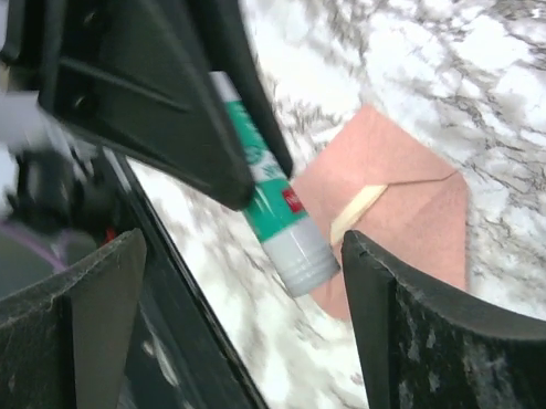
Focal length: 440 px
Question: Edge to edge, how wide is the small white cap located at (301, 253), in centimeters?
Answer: roughly 1.9 centimeters

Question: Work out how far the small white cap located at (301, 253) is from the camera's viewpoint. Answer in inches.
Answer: roughly 5.5 inches

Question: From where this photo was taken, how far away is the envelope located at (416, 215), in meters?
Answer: roughly 0.360 meters

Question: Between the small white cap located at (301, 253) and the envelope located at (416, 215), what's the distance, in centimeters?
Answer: roughly 25.0 centimeters

